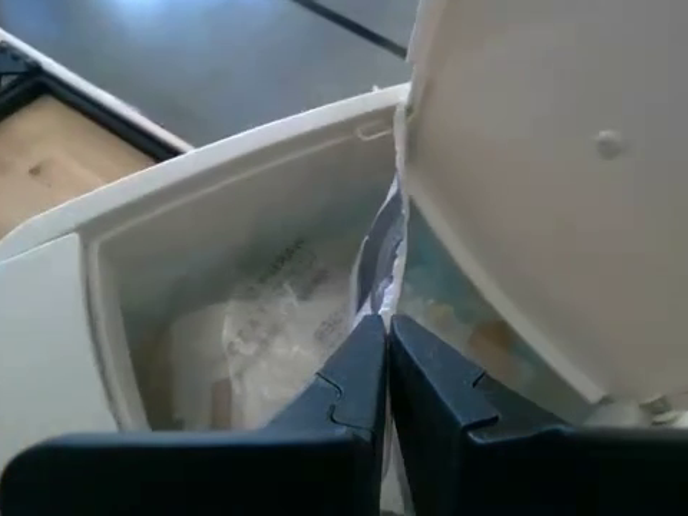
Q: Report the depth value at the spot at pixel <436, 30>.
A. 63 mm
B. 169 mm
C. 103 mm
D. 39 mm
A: B.
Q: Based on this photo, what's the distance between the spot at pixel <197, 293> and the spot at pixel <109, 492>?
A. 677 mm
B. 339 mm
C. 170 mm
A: C.
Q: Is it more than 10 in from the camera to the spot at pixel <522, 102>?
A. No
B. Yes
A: A.
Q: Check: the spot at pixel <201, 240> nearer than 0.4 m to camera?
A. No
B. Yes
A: B.
